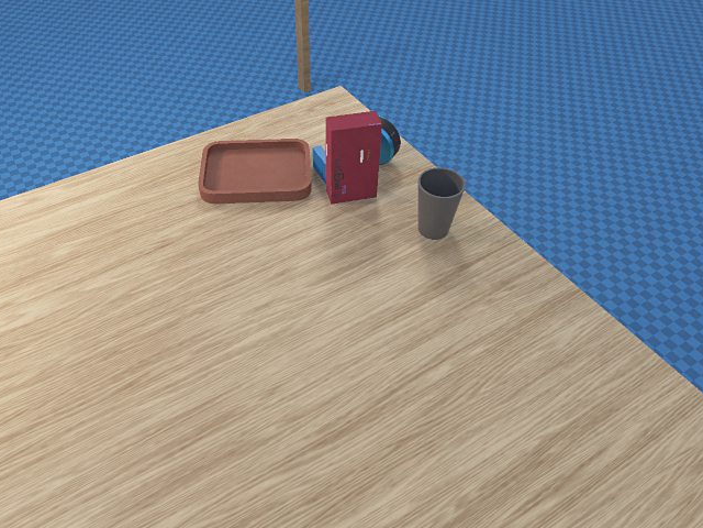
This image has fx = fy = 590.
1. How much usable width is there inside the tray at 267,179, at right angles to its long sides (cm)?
13 cm.
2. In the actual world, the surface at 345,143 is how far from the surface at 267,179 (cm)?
18 cm.
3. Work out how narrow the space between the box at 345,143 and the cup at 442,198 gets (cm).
8 cm.
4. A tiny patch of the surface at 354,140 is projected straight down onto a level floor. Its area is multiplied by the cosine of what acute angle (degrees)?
90°.
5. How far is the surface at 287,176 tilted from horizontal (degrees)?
0°.
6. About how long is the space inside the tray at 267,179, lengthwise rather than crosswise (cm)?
18 cm.
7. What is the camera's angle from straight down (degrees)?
42°.
